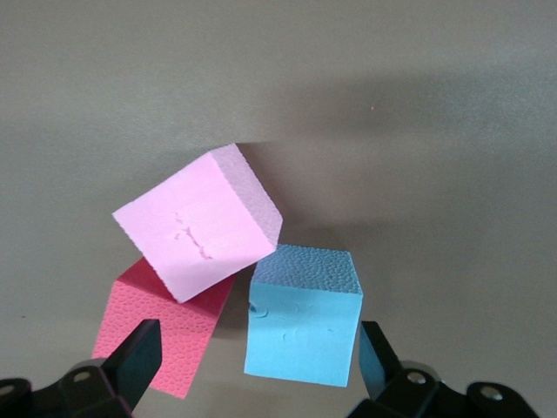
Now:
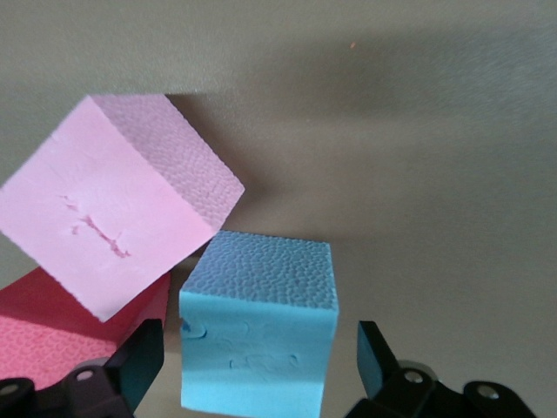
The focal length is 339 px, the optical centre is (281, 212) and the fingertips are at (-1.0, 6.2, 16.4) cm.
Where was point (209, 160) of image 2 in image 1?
[263, 196]
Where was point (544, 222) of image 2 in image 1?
[519, 226]
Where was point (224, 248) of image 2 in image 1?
[272, 255]
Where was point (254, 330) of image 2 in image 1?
[302, 310]
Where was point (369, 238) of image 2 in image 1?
[380, 247]
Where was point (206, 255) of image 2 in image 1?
[260, 260]
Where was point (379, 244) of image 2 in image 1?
[388, 251]
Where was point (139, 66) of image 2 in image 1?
[216, 121]
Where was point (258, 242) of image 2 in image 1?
[296, 251]
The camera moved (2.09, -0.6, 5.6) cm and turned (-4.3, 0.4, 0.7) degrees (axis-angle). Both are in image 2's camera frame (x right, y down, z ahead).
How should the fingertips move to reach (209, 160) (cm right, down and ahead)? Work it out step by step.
Match in image 1: (263, 196)
Lens distortion: small
Corrected for the turn = (263, 196) rotated by (4.3, -0.4, -0.7) degrees = (260, 171)
Disparity in x = 260 − 209 = 51 px
Pixels from centre = 260 − 281 = -21 px
Depth = (focal length × move right − pixels from centre × move ahead) / disparity = (339 × 2.09 − (-21) × 5.6) / 51 = (708.51 − (-117.6)) / 51 = 826.11 / 51 = 16.2 cm
Right of the camera = (x − centre x) × depth / focal length = (209 − 281) × 16.2 / 339 = -3.4 cm
Down from the camera = (y − centre y) × depth / focal length = (160 − 212) × 16.2 / 339 = -2.5 cm
From the fingertips = (right, down, depth) − fingertips = (-3.4, -2.5, 16.2) − (-1.0, 6.2, 16.4) = (-2.4, -8.7, -0.2) cm
Between the fingers? no
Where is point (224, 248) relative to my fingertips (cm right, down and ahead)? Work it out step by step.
Match in image 1: (272, 255)
Lens distortion: small
Corrected for the turn = (272, 255) rotated by (4.3, -0.4, -0.7) degrees = (270, 229)
Disparity in x = 270 − 224 = 46 px
Pixels from centre = 270 − 281 = -11 px
Depth = (focal length × move right − pixels from centre × move ahead) / disparity = (339 × 2.09 − (-11) × 5.6) / 46 = (708.51 − (-61.6)) / 46 = 770.11 / 46 = 16.7 cm
Right of the camera = (x − centre x) × depth / focal length = (224 − 281) × 16.7 / 339 = -2.8 cm
Down from the camera = (y − centre y) × depth / focal length = (248 − 212) × 16.7 / 339 = 1.8 cm
From the fingertips = (right, down, depth) − fingertips = (-2.8, 1.8, 16.7) − (-1.0, 6.2, 16.4) = (-1.8, -4.4, 0.3) cm
Between the fingers? no
